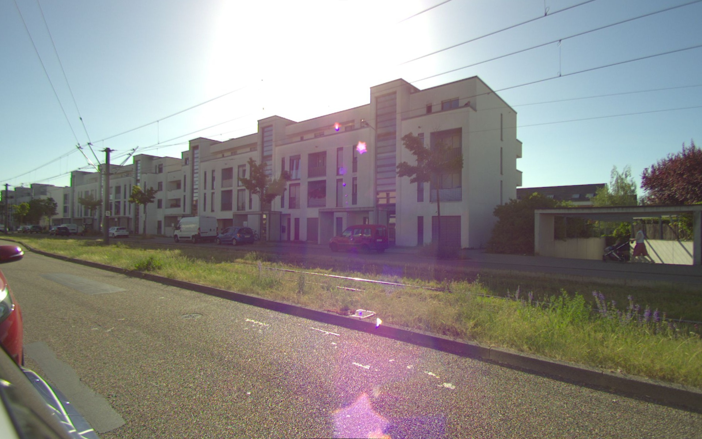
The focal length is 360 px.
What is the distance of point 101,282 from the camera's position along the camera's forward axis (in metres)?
9.39

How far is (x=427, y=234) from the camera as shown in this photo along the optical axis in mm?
27403

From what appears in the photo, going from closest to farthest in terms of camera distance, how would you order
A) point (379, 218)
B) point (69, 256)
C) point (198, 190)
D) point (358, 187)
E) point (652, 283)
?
point (652, 283) < point (69, 256) < point (379, 218) < point (358, 187) < point (198, 190)

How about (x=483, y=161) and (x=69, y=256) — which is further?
(x=483, y=161)

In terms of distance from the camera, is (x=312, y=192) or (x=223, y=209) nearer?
(x=312, y=192)

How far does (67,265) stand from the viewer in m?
13.5

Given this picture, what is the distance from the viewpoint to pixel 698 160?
21.7 meters

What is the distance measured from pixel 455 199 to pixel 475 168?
269cm

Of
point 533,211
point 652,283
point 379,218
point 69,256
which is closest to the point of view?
point 652,283

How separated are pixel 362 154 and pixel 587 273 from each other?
21.3 m

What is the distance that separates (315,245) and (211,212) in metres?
22.6

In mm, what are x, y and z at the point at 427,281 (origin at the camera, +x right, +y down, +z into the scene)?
(2283, 1711, 10208)

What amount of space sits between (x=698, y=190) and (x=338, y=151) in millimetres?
24916

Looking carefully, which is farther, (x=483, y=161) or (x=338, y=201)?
(x=338, y=201)

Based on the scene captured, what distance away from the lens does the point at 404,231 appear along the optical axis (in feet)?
94.0

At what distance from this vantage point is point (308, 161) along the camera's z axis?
35922 millimetres

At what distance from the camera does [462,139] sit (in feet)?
84.8

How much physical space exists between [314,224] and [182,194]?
26633 millimetres

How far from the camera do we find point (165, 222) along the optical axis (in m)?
58.5

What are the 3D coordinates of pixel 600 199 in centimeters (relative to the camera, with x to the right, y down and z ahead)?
(3491, -249, 5000)

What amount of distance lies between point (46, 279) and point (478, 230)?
24568 mm

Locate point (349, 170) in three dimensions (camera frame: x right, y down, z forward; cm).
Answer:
(36, -412, 3242)

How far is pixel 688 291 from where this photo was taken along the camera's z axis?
353 inches
